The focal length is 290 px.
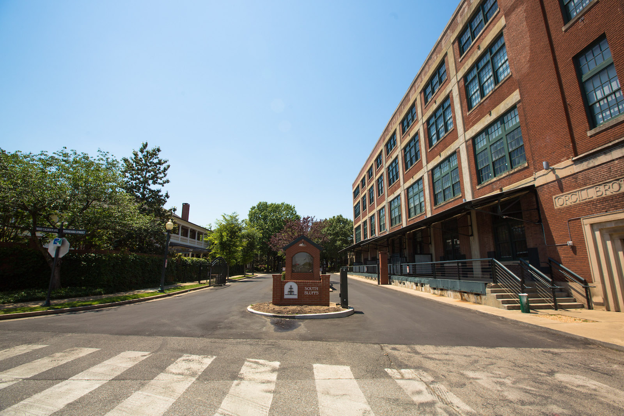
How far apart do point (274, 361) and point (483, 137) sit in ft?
60.1

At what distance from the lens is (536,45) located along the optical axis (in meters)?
13.7

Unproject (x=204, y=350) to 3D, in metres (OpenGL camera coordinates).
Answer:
(-2.14, -2.85, -5.83)

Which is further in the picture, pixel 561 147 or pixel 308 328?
pixel 561 147

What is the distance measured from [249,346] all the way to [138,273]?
1784cm

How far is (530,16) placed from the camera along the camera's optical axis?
1414 centimetres

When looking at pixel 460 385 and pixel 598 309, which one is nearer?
pixel 460 385

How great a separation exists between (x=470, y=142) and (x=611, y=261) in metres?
10.6

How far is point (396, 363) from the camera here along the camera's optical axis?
5188mm

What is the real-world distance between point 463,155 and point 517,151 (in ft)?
14.2

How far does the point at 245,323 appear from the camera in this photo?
8469 millimetres

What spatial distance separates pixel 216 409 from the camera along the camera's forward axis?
3.48 metres

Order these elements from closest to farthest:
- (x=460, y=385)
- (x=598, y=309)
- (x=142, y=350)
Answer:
1. (x=460, y=385)
2. (x=142, y=350)
3. (x=598, y=309)

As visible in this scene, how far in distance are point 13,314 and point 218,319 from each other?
23.3 feet

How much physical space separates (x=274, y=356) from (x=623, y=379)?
562cm

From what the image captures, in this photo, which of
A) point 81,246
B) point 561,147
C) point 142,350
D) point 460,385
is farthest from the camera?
point 81,246

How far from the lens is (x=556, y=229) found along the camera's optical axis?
12.2 meters

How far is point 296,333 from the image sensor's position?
7387 mm

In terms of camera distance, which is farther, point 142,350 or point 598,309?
point 598,309

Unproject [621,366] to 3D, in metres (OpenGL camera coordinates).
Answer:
(5.47, -2.80, -5.15)

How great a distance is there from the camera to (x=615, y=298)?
9.99 metres

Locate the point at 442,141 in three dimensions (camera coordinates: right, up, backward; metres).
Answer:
(9.97, 5.08, -22.34)

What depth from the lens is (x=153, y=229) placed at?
2694 cm
